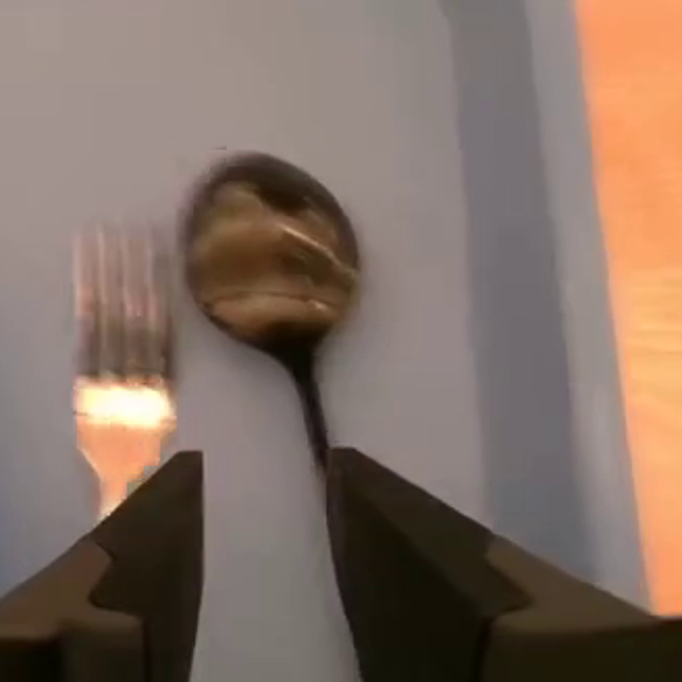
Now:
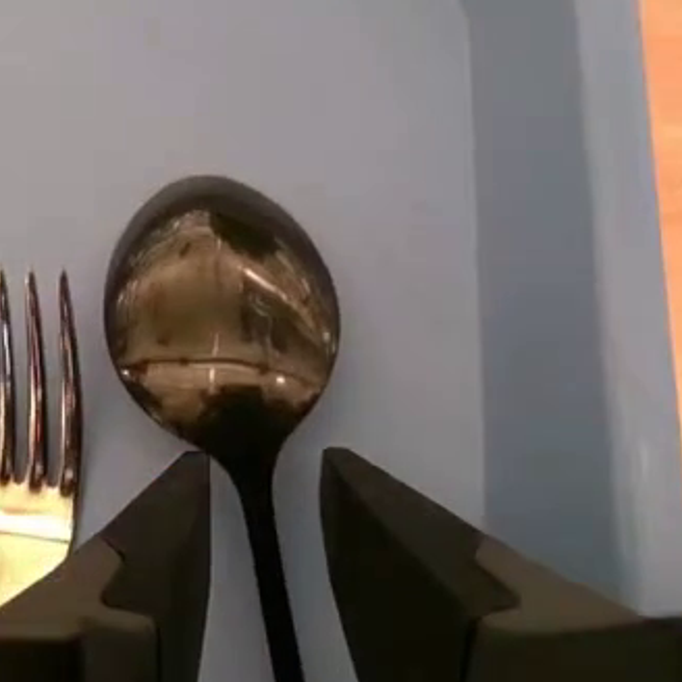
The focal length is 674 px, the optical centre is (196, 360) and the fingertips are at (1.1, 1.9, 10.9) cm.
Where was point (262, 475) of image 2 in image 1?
[306, 364]
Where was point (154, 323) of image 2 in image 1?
[218, 268]
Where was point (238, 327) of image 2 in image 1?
[282, 269]
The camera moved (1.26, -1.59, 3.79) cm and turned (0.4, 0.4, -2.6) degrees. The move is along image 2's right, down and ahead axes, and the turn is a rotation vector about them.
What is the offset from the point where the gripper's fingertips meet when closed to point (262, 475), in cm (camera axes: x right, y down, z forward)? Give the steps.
Same point in image 1: (306, 364)
Lens distortion: small
Without the rotation = (306, 364) rotated by (-0.4, -0.4, 2.6) degrees = (301, 374)
Shift in y = 374 - 475 = -101 px
Pixels from centre = 374 - 360 = 14 px
Depth = (focal length * move down - pixels from centre * move ahead) / shift = (674 * (-1.59) - 14 * 3.79) / (-101) = (-1071.66 - 53.06) / (-101) = -1124.72 / (-101) = 11.1 cm
Right of the camera = (x - centre x) * depth / focal length = (262 - 196) * 11.1 / 674 = 1.1 cm
Down from the camera = (y - centre y) * depth / focal length = (475 - 360) * 11.1 / 674 = 1.9 cm
From the fingertips = (right, down, depth) - fingertips = (1.1, 1.9, 11.1) - (1.1, 1.9, 10.9) = (0.0, 0.0, 0.2) cm
Between the fingers? yes
